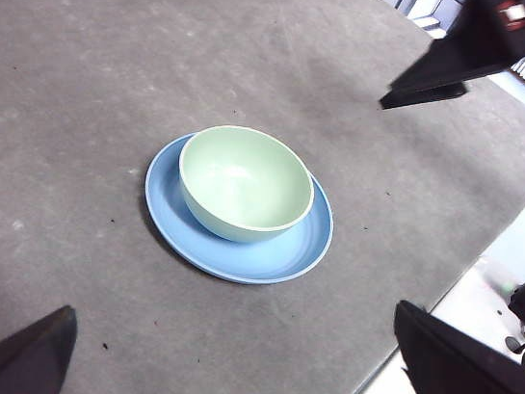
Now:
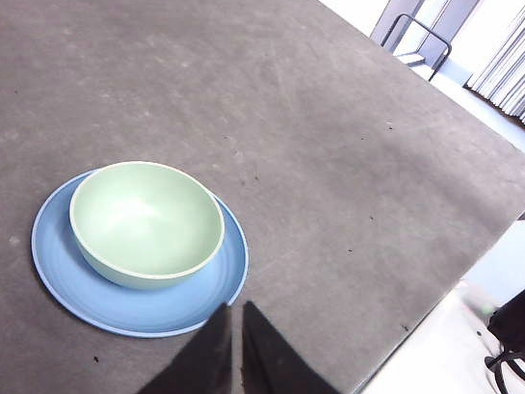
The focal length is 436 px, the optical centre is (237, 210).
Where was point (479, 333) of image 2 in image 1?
[499, 312]
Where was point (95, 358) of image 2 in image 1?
[105, 346]
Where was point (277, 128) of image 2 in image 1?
[288, 100]
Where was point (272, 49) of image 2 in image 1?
[281, 15]
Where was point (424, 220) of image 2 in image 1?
[442, 194]
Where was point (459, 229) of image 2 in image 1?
[478, 203]
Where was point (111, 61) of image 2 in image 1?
[112, 32]
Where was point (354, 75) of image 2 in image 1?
[368, 41]
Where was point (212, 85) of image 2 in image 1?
[219, 55]
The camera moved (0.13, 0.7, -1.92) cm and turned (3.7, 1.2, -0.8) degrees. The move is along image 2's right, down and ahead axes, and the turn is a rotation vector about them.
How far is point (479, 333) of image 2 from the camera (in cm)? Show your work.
Match in image 1: (499, 312)
Lens distortion: small
Without the rotation = (499, 312) rotated by (-3.7, -1.2, 0.8) degrees = (490, 344)
Shift in x = 490 − 479 = 11 px
Pixels from centre = 490 − 237 = 253 px
Depth = (focal length × move right − pixels from centre × move ahead) / shift = (436 × 0.13 − 253 × (-1.92)) / 11 = (56.68 − (-485.76)) / 11 = 542.44 / 11 = 49.3 cm
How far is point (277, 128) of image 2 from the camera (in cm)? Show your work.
Match in image 1: (288, 100)
Lens distortion: small
Without the rotation = (288, 100) rotated by (-3.7, -1.2, 0.8) degrees = (279, 130)
Shift in x = 279 − 277 = 2 px, too small to triangulate
Estimated depth ≈ 66.6 cm
